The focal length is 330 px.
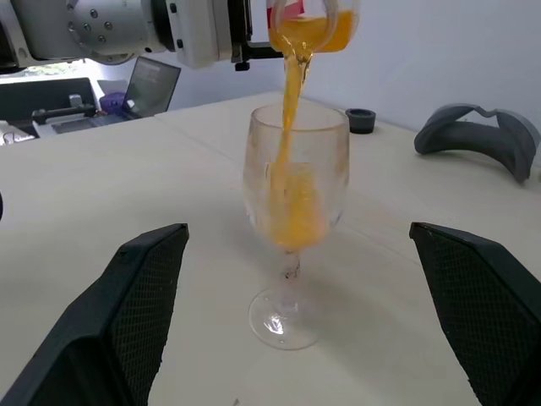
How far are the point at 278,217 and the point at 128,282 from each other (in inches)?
5.48

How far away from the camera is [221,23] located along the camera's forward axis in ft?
0.69

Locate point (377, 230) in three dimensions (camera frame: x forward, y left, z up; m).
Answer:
(0.392, -0.130, -0.031)

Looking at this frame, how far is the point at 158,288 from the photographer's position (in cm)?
7.8

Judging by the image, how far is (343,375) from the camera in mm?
239

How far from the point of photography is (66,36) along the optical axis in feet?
0.80

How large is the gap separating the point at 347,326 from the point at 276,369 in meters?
0.07

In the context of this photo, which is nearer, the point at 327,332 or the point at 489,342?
the point at 489,342

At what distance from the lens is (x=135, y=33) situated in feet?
0.81

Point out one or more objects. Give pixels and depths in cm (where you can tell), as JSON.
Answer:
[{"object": "wine glass", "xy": [296, 194]}, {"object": "drink", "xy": [289, 94], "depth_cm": 19.4}]

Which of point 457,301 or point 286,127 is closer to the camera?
point 457,301

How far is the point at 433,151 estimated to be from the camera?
572 mm

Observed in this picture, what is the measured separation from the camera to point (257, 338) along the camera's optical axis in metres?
0.26

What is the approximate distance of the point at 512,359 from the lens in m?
0.06

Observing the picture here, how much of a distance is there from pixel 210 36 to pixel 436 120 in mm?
438

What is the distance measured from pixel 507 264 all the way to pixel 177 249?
0.08m

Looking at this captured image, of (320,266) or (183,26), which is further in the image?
(320,266)

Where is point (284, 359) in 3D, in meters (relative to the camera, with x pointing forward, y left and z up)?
(0.249, -0.013, -0.117)
